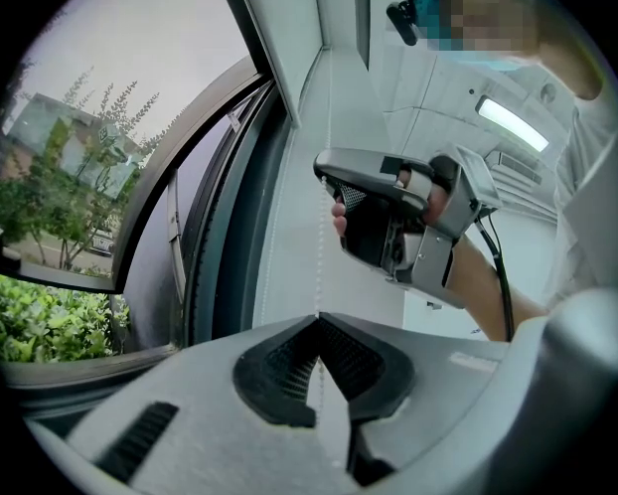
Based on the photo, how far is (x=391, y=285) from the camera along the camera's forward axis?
0.196 meters

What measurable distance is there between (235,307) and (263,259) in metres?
0.085

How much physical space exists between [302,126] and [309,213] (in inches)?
9.40

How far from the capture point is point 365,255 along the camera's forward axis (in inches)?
5.94

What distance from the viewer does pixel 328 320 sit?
96 mm

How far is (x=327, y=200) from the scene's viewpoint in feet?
0.800

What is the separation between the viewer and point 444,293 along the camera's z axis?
0.083 meters

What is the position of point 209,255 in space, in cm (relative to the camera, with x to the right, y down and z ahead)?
(-13.2, 1.2, 17.8)

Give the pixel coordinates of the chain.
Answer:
[319, 254]

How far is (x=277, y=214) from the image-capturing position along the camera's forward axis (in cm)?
25.8

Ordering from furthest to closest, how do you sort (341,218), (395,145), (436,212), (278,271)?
1. (395,145)
2. (278,271)
3. (341,218)
4. (436,212)

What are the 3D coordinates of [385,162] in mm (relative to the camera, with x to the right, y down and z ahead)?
(60, -67, 101)

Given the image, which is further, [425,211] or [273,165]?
[273,165]

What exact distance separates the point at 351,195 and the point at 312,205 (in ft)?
0.357

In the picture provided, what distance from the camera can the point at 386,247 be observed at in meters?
0.141

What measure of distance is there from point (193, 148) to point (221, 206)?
0.266 m

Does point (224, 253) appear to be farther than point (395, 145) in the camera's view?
No

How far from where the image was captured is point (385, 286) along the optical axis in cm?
19.7
